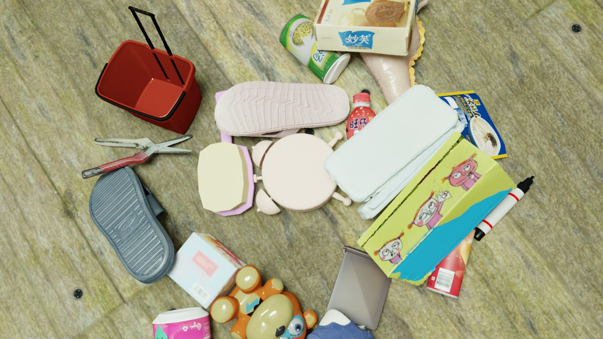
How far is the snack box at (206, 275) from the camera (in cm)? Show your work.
Edges: (178, 250), (228, 293)
Actual span across the line of sight ≈ 10.7 cm
Apparent span = √((228 − 178)² + (293 − 250)²) = 66 px
Focal length ≈ 430 px
Depth = focal length × actual span ÷ apparent span = 430 × 10.7 ÷ 66 = 69.7 cm
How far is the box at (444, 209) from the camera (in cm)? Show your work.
Edges: (488, 155), (381, 270)
Actual span across the line of sight ≈ 23.4 cm
Apparent span = √((488 − 381)² + (270 − 155)²) = 157 px
Depth = focal length × actual span ÷ apparent span = 430 × 23.4 ÷ 157 = 64.1 cm
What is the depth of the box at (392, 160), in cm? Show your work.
Edges: (345, 193), (440, 98)
Actual span across the line of sight ≈ 21.2 cm
Apparent span = √((440 − 345)² + (193 − 98)²) = 134 px
Depth = focal length × actual span ÷ apparent span = 430 × 21.2 ÷ 134 = 68.0 cm
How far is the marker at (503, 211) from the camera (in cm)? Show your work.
Edges: (533, 176), (474, 238)
Actual span across the line of sight ≈ 14.4 cm
Apparent span = √((533 − 474)² + (238 − 176)²) = 86 px
Depth = focal length × actual span ÷ apparent span = 430 × 14.4 ÷ 86 = 72.0 cm
